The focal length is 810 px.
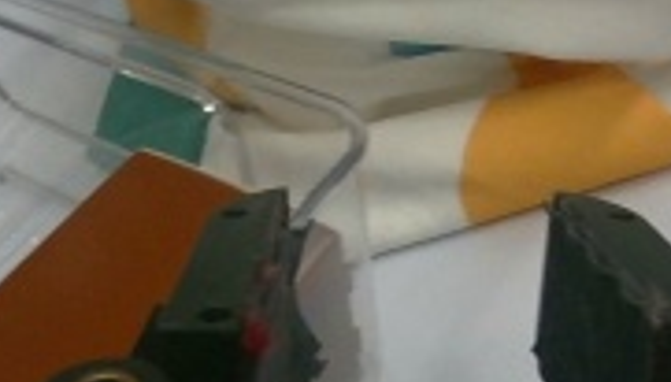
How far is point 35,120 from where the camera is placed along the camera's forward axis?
0.870ft

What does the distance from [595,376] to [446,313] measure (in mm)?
116

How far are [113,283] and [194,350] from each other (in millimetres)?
72

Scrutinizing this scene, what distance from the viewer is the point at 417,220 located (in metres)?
0.209

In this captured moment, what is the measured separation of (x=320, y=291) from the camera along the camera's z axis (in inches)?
5.44

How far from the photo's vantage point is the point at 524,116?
0.676ft

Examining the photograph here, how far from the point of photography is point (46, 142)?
10.17 inches

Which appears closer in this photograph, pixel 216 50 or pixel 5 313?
pixel 5 313

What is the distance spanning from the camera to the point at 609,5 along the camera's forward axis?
0.618 ft

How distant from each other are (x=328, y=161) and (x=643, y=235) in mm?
122

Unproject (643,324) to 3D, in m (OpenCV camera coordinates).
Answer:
(0.028, 0.012, 0.073)

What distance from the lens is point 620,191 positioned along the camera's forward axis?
0.721ft

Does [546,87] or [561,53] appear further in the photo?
[546,87]

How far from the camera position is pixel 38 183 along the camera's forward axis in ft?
0.812

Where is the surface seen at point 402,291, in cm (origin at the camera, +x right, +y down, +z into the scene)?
(1.7, 2.6, 20.6)

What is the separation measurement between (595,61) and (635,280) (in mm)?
131

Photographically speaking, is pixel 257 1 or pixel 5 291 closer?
pixel 5 291
